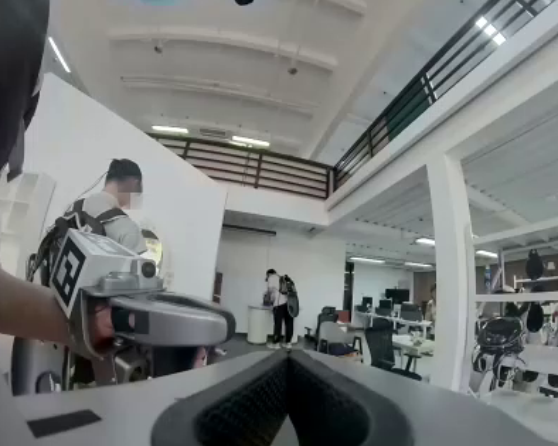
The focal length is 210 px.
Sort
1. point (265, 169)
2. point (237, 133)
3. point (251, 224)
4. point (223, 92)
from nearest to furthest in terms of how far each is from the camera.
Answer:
point (265, 169) < point (251, 224) < point (223, 92) < point (237, 133)

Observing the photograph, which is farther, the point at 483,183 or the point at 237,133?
the point at 237,133

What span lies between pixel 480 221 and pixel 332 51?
469.4 centimetres

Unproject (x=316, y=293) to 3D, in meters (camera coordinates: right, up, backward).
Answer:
(0.893, -1.680, -4.874)

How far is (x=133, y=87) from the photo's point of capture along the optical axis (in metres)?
5.415

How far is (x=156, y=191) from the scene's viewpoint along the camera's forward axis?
1938 mm

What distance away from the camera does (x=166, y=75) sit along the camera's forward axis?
5163 mm

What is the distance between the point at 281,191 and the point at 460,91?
318.5cm

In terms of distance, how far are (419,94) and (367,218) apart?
95.89 inches

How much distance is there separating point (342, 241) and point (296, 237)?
123.5 cm

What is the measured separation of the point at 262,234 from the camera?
4989 mm

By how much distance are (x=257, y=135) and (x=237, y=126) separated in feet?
2.361

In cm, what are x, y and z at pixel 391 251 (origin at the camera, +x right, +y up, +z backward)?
(332.6, -78.5, -583.9)

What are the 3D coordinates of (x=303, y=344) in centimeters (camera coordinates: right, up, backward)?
(52.1, -260.7, -413.8)

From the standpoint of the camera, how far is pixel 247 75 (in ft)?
16.817

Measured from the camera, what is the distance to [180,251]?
1.889 metres

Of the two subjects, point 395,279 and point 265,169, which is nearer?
point 265,169

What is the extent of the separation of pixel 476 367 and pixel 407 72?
5.117 metres

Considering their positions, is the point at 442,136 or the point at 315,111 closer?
the point at 442,136

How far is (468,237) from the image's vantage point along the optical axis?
4.408 feet

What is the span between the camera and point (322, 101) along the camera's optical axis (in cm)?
547.5

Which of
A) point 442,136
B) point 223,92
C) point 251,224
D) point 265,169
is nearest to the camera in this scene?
point 442,136

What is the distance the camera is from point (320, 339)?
220.0 cm
